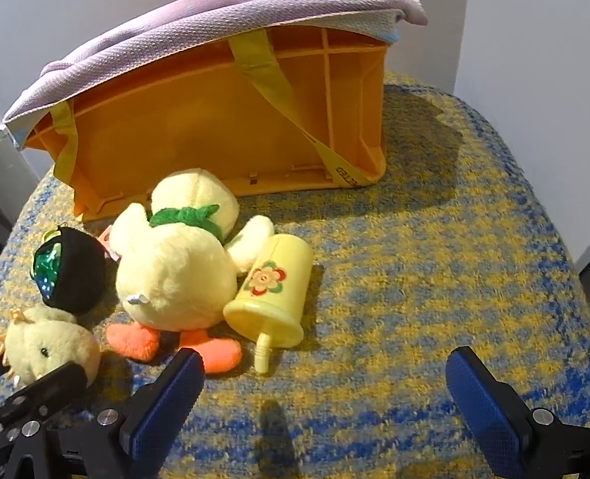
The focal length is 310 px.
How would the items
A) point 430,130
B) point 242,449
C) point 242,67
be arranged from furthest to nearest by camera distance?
1. point 430,130
2. point 242,67
3. point 242,449

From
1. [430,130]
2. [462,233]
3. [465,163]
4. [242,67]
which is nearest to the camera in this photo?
[242,67]

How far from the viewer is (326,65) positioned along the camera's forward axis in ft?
0.52

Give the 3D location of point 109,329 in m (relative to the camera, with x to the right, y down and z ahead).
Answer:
(-0.119, 0.054, 0.167)

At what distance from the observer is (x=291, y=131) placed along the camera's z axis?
0.21 meters

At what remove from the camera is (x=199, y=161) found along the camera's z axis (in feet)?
0.78

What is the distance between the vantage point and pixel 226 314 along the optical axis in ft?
0.53

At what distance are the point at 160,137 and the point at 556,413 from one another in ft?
1.07

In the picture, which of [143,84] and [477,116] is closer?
[143,84]

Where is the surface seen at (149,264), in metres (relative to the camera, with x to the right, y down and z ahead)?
(-0.074, 0.011, 0.145)

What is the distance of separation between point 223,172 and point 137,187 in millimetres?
85

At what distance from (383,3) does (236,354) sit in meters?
0.21

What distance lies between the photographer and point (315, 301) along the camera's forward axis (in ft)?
0.61

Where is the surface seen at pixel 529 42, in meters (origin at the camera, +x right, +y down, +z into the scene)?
(0.216, -0.200, 0.191)

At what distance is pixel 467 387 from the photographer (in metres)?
0.08

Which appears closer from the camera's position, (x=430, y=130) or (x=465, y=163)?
(x=465, y=163)

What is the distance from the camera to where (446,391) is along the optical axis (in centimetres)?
13.9

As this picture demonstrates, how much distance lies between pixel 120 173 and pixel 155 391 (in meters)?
0.22

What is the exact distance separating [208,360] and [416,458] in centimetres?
12.4

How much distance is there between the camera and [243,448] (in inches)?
5.39

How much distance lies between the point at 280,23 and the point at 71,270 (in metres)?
0.20

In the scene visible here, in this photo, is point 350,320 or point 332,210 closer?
point 350,320

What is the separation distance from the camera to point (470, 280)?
178 millimetres
